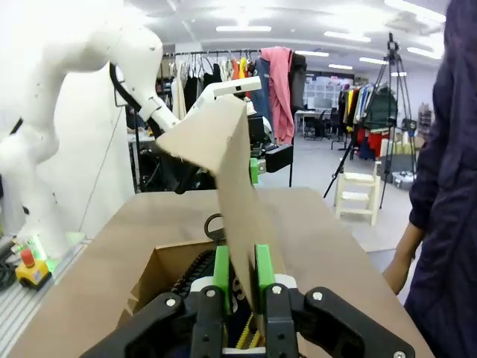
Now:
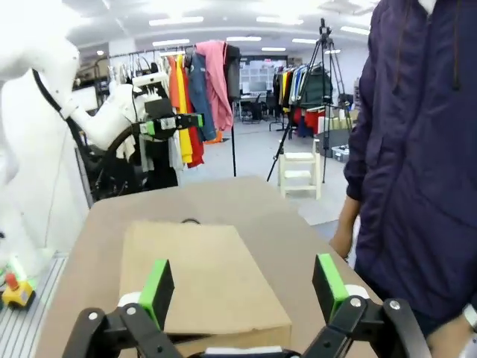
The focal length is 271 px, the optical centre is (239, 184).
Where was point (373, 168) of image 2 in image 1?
[448, 189]
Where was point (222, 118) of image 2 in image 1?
[283, 128]
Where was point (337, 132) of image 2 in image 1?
[400, 157]
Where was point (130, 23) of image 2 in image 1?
[197, 27]
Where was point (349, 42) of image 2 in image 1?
[416, 65]
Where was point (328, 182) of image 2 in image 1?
[385, 208]
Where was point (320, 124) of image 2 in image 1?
[382, 147]
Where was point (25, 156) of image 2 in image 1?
[75, 142]
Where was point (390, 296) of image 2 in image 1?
[441, 349]
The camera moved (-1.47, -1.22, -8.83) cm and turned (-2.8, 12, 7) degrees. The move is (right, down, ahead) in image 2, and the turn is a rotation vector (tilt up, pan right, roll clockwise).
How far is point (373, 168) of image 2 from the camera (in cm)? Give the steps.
In image 1: (448, 189)
Lens distortion: too large to triangulate
Estimated depth ≈ 46.3 cm
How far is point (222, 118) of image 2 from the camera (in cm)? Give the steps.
In image 1: (283, 128)
Lens distortion: small
Corrected for the turn = (283, 128) rotated by (2.8, -12, -7) degrees = (218, 113)
Parallax in y = 113 - 118 = -5 px, too small to triangulate
Estimated depth ≈ 196.8 cm
